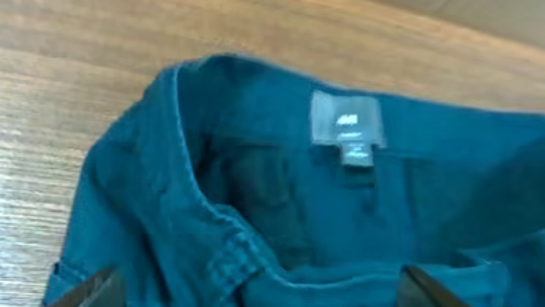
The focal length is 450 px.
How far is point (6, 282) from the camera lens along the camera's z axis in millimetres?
170

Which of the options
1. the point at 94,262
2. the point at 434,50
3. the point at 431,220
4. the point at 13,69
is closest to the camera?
the point at 94,262

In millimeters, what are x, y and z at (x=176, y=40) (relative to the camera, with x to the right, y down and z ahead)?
(-52, -61, 238)

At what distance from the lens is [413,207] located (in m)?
0.229

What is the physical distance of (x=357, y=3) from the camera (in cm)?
29.0

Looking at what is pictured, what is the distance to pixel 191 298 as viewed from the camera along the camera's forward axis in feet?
0.480

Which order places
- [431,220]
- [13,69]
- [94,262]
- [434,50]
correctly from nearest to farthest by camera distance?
[94,262]
[13,69]
[431,220]
[434,50]

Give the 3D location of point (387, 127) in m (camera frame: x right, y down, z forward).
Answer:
(0.063, -0.015, 0.245)

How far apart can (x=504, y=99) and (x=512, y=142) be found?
0.036 meters

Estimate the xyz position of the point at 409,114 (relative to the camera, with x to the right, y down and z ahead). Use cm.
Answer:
(7.8, -2.2, 25.5)

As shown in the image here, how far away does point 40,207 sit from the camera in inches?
7.26

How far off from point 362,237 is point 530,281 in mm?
73

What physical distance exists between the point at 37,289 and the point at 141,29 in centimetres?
13.6

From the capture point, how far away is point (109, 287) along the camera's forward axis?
86 mm

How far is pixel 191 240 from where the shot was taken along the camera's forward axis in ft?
0.461

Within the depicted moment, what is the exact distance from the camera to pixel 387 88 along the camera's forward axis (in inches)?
10.45

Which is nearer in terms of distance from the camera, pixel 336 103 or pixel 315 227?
pixel 315 227

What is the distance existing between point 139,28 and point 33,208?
0.352ft

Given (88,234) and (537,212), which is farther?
(537,212)

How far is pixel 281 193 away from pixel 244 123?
0.038 metres

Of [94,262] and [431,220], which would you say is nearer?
[94,262]

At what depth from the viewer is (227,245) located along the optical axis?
0.439 feet

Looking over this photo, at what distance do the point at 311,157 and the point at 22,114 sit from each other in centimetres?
13.6
